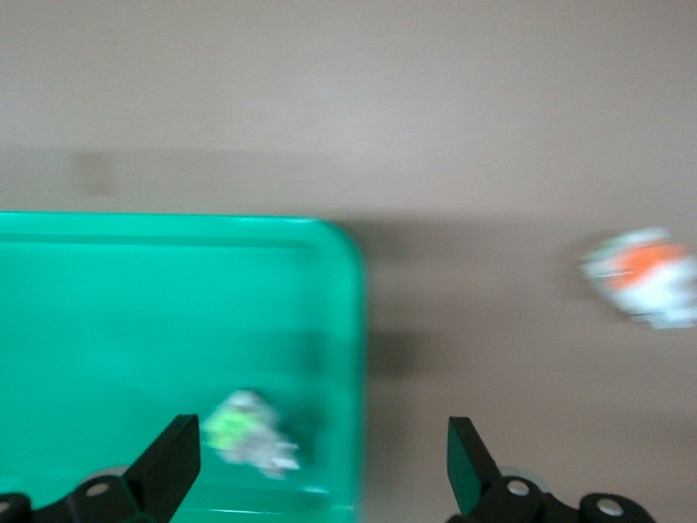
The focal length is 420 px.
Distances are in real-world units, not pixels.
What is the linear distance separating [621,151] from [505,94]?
8.4 cm

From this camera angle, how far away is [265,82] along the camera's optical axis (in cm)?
26.8

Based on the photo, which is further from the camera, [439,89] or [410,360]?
[410,360]

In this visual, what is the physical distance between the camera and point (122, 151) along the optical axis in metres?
0.283

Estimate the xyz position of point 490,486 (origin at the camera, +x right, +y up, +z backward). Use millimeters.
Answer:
(36, -58, -109)

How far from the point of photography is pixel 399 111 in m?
0.268

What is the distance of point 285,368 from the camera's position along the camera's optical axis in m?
0.313

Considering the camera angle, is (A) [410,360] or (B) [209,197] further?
(A) [410,360]

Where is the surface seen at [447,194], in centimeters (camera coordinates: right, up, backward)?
(6.3, 4.7, -27.9)

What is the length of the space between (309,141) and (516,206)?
0.143 m

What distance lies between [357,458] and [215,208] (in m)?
0.203

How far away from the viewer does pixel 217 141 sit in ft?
0.911

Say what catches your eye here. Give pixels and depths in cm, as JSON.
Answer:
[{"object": "green-faced white button", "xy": [249, 428], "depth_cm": 31.2}]

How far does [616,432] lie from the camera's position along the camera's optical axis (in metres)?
0.315

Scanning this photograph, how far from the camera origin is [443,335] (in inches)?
11.93

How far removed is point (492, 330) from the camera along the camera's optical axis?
0.300m

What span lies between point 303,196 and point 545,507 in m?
0.227
